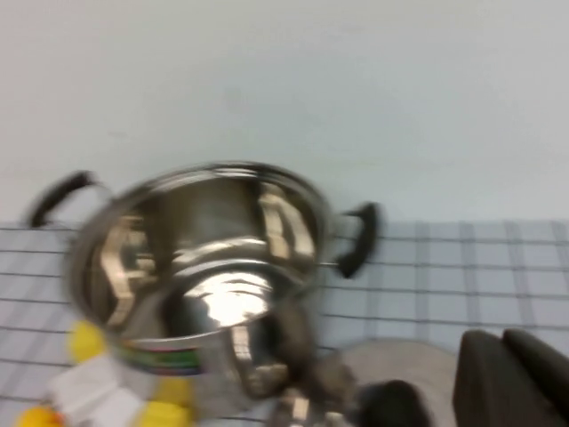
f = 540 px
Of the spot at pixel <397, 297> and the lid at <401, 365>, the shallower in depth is the lid at <401, 365>.
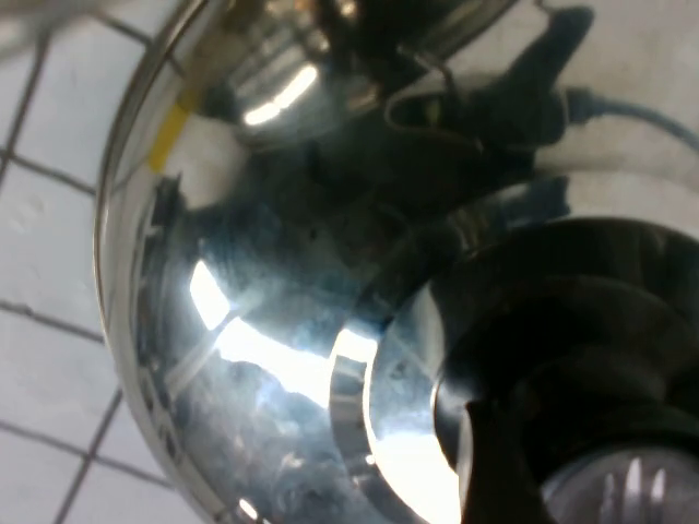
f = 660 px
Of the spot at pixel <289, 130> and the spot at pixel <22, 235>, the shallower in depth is the spot at pixel <289, 130>.
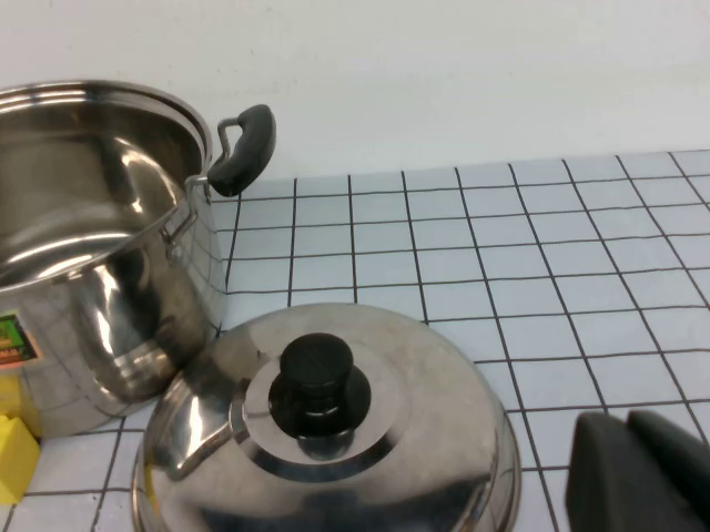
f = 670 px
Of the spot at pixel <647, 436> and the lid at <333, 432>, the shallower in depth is the spot at pixel <647, 436>.
